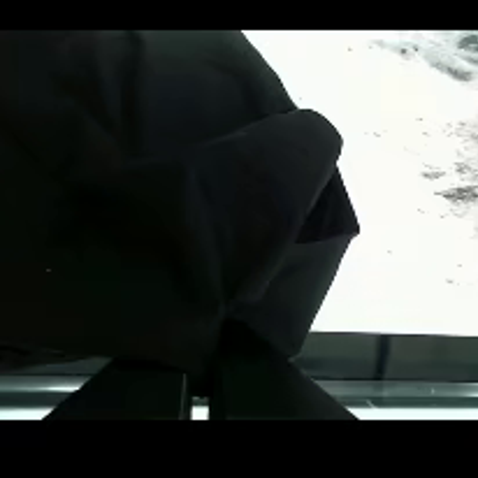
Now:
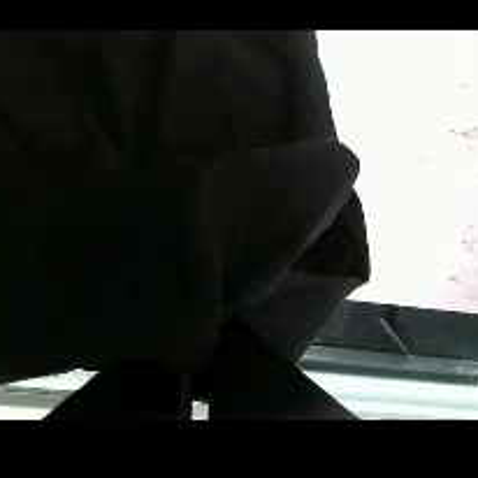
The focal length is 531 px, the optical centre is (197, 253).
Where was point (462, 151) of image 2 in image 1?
[393, 186]
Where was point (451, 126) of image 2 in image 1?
[379, 165]
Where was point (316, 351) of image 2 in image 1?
hidden
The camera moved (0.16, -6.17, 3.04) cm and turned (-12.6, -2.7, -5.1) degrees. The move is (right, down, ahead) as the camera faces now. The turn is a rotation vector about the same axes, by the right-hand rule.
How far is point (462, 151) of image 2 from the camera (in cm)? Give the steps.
Match in image 1: (393, 186)
Lens distortion: small
With the camera's turn undone = (393, 186) rotated by (12.6, 2.7, 5.1) degrees = (444, 80)
Shift in y = 80 - 151 = -71 px
Pixels from centre = 80 - 253 = -173 px
Depth = (focal length · move down - pixels from centre · move ahead) / shift = (531 · (-6.17) - (-173) · 3.04) / (-71) = (-3276.27 - (-525.92)) / (-71) = -2750.35 / (-71) = 38.7 cm
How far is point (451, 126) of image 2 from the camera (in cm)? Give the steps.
Match in image 1: (379, 165)
Lens distortion: small
With the camera's turn undone = (379, 165) rotated by (12.6, 2.7, 5.1) degrees = (433, 55)
Shift in y = 55 - 126 = -71 px
Pixels from centre = 55 - 253 = -198 px
Depth = (focal length · move down - pixels from centre · move ahead) / shift = (531 · (-6.17) - (-198) · 3.04) / (-71) = (-3276.27 - (-601.92)) / (-71) = -2674.35 / (-71) = 37.7 cm
